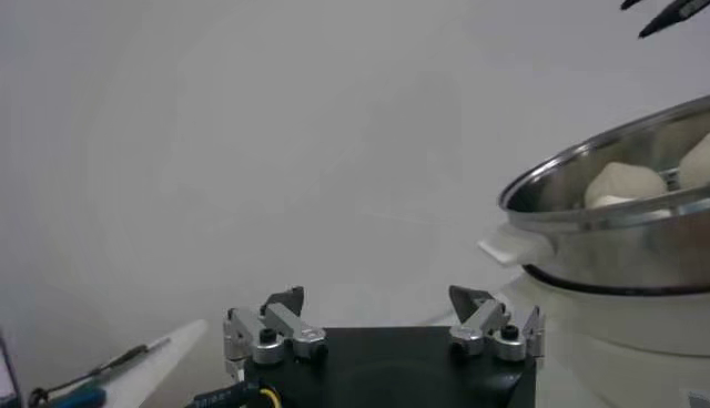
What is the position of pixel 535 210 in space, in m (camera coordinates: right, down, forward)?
(0.214, 0.003, 0.439)

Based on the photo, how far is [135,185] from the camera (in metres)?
0.638

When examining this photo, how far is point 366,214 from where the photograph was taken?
0.658 m

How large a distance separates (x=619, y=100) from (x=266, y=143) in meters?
0.627

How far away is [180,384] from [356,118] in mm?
599

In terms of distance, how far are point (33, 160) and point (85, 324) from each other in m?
0.306

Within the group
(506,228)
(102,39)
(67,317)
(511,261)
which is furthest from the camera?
(67,317)

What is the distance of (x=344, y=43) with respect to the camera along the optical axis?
0.627 m

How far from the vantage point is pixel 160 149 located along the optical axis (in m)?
0.632

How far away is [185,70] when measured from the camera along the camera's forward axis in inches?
24.38

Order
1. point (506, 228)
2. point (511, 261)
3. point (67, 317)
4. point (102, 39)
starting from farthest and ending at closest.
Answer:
1. point (67, 317)
2. point (102, 39)
3. point (506, 228)
4. point (511, 261)

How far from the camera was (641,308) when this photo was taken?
265mm

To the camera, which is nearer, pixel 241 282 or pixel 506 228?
pixel 506 228

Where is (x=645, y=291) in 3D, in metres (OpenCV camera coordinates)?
(0.206, 0.060, 0.259)

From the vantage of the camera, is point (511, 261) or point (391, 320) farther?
point (391, 320)

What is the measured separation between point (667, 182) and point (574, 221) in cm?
23.9

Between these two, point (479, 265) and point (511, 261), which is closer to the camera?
point (511, 261)

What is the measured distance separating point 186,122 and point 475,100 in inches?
19.86

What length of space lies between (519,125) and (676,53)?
11.51 inches

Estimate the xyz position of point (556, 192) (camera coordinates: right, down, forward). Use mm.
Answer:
(248, -19, 455)

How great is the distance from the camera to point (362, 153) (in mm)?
644

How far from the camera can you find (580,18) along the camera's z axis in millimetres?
624

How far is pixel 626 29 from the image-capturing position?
62.4cm
